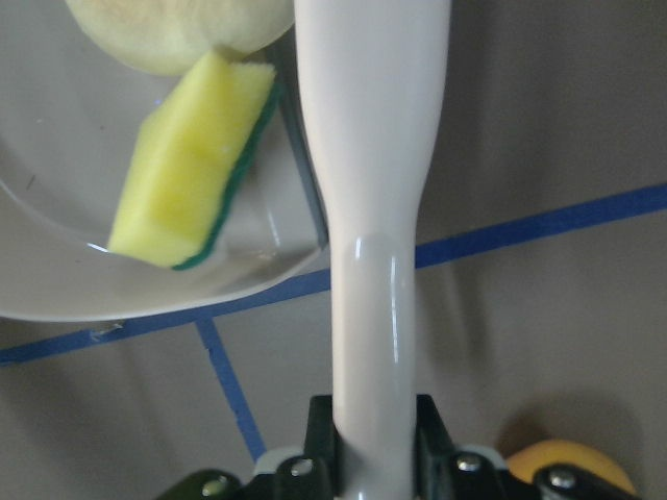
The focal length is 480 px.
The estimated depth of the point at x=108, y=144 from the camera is 0.21 m.
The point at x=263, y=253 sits 0.21 m from the camera.
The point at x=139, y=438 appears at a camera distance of 0.26 m.
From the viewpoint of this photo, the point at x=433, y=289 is 0.21 m away.
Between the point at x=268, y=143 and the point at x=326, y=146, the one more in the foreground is the point at x=326, y=146.
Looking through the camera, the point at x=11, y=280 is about 0.21 m away.
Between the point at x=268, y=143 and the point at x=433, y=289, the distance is 0.09 m.
